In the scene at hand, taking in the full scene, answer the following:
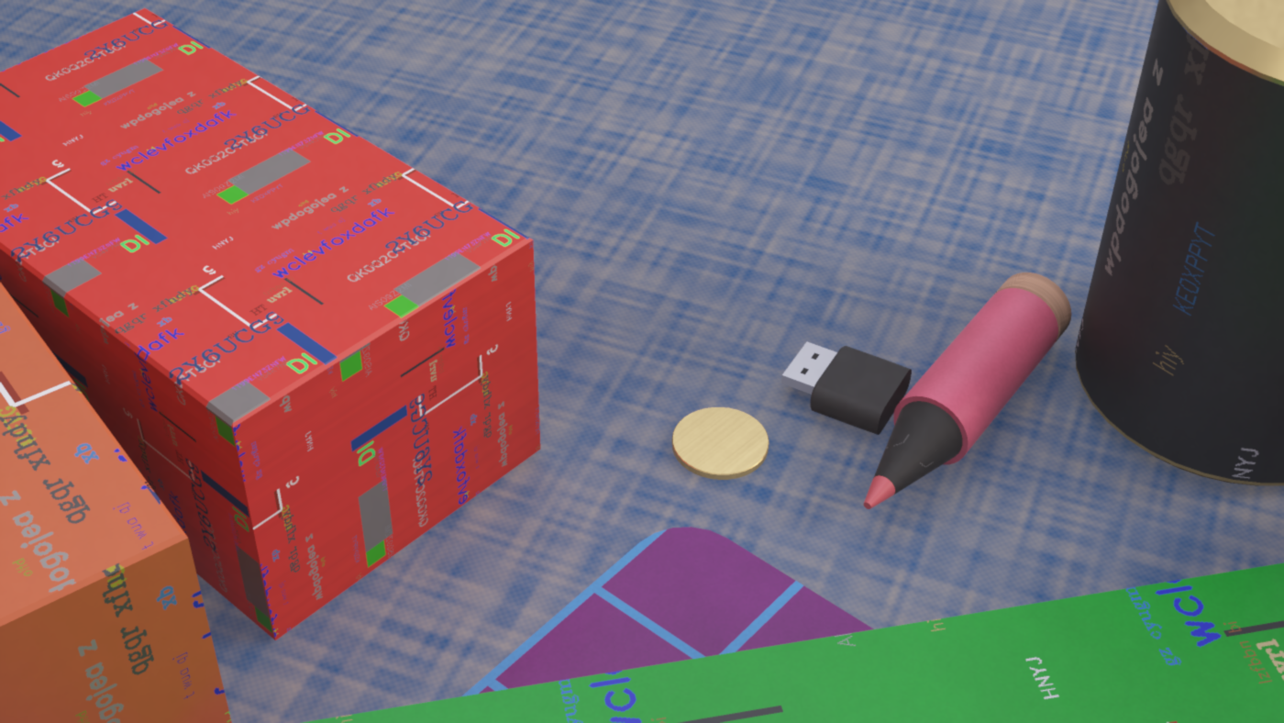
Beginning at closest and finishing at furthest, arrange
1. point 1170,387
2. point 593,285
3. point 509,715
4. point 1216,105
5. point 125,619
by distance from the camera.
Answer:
1. point 125,619
2. point 509,715
3. point 1216,105
4. point 1170,387
5. point 593,285

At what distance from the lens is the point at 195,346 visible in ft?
1.09

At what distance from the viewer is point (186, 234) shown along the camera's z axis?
1.173ft

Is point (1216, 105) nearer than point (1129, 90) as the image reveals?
Yes

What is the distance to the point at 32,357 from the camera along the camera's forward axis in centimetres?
31.3

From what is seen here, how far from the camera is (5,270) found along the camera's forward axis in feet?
1.18

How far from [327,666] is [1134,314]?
7.51 inches

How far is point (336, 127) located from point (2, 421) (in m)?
0.12

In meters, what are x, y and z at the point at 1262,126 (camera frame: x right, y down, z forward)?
(0.120, -0.046, 0.335)

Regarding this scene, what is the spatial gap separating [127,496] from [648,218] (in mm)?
210

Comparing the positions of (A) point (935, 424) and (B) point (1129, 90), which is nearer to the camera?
(A) point (935, 424)

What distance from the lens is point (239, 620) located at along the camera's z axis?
1.185 ft

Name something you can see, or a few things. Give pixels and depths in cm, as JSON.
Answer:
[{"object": "coin", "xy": [720, 443], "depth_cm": 40.0}, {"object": "marker", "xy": [971, 382], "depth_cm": 39.3}]

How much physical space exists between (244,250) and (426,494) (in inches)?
2.57

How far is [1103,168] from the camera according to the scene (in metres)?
0.49

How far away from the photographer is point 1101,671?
32.1 cm

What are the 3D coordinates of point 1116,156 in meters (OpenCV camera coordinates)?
(0.136, -0.059, 0.493)

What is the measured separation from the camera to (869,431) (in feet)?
1.33
